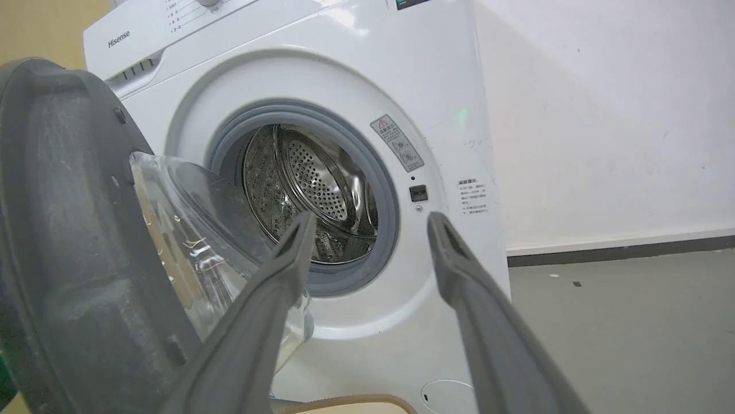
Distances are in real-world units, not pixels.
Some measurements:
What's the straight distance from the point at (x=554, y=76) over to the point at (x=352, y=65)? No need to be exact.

61 centimetres or so.

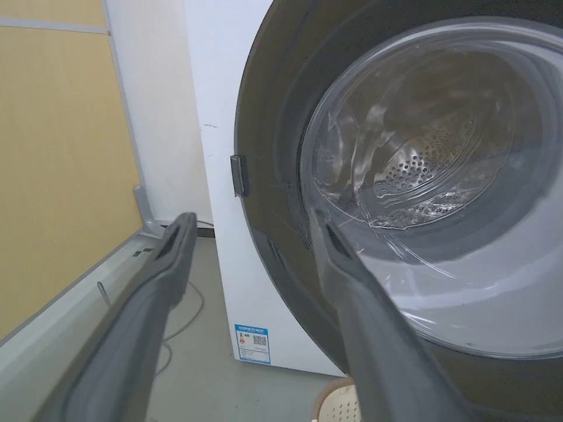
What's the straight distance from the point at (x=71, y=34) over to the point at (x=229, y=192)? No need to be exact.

74 centimetres or so.

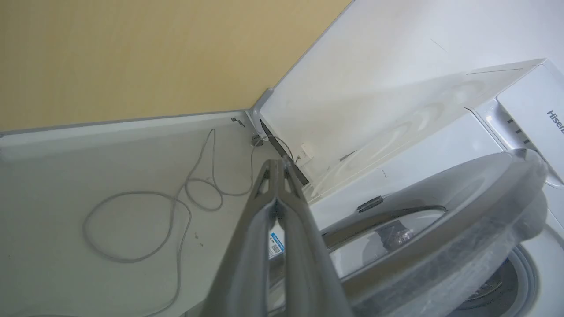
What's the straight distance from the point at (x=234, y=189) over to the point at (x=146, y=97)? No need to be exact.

46 centimetres or so.

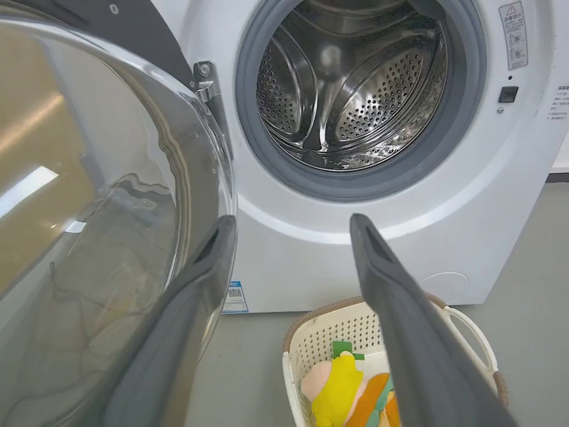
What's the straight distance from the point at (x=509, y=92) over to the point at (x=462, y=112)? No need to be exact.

6 centimetres or so.

